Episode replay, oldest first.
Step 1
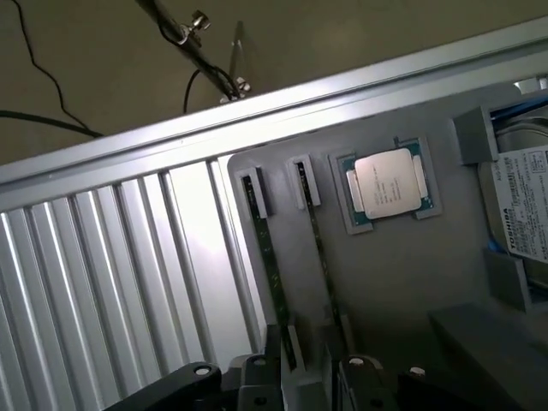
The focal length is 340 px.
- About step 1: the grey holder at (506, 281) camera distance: 21 cm
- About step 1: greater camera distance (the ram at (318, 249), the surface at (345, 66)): the surface at (345, 66)
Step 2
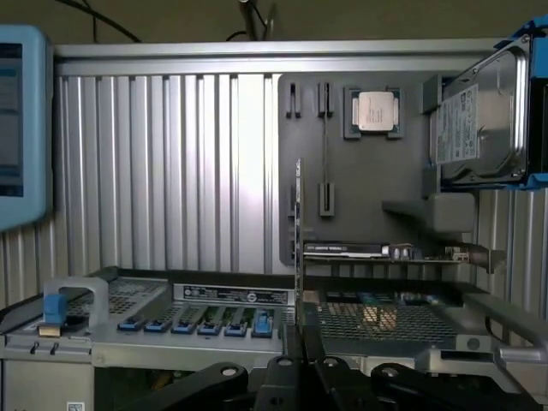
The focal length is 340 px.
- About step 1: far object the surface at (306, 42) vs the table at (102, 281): the surface at (306, 42)
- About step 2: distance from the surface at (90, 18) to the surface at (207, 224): 126 cm
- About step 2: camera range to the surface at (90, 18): 123 cm
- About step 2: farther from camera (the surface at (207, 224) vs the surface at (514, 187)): the surface at (207, 224)
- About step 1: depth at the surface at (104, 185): 27 cm
